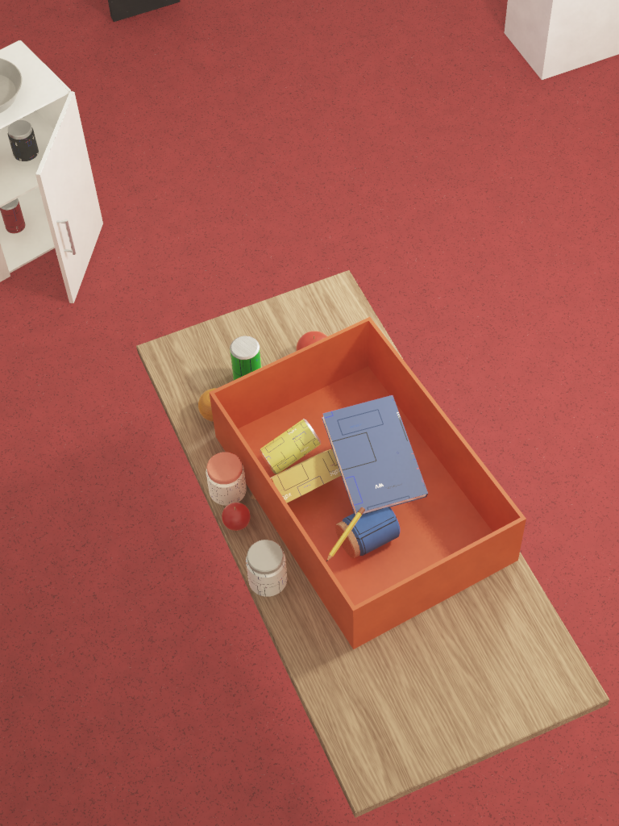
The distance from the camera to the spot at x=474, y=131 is 4.85 meters.
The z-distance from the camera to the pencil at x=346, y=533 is 2.82 meters.
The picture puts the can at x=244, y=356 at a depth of 3.08 meters.
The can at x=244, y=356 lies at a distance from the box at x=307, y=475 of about 0.33 meters.
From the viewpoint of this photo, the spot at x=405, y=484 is 2.88 meters away.
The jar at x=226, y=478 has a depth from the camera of 2.92 meters.
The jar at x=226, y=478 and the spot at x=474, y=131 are 2.35 meters apart.
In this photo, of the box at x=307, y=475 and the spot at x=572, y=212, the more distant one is the spot at x=572, y=212.
